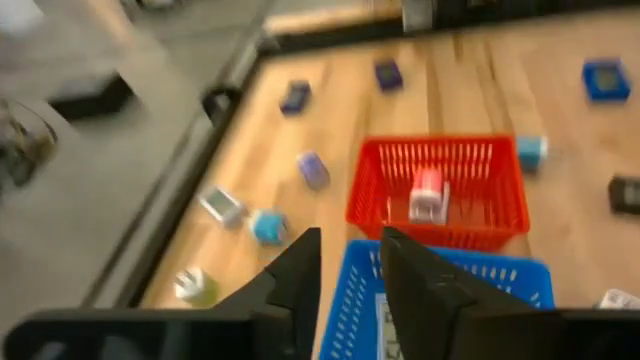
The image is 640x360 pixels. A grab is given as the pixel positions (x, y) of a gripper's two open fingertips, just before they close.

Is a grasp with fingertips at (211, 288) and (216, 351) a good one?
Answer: No

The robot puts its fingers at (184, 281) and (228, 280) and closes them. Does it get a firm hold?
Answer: Yes

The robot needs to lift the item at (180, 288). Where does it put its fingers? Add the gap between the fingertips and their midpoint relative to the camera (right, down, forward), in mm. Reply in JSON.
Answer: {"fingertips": [[185, 315], [219, 270]], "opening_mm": 55, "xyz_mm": [-129, 117, 346]}

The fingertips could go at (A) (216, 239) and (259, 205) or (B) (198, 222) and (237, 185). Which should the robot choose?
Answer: B

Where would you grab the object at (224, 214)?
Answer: [[206, 221], [238, 192]]

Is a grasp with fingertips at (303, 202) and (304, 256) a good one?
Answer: No

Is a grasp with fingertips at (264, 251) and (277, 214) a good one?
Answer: Yes

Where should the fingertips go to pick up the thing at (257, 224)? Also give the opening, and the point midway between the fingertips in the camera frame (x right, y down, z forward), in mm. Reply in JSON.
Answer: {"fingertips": [[245, 229], [297, 234]], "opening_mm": 68, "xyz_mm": [-60, 56, 376]}

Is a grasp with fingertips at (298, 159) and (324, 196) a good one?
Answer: Yes

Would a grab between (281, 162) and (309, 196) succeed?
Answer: No

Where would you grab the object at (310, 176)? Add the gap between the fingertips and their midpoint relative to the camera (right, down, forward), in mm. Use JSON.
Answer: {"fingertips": [[297, 184], [330, 164]], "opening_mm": 50, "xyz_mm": [-11, -11, 415]}

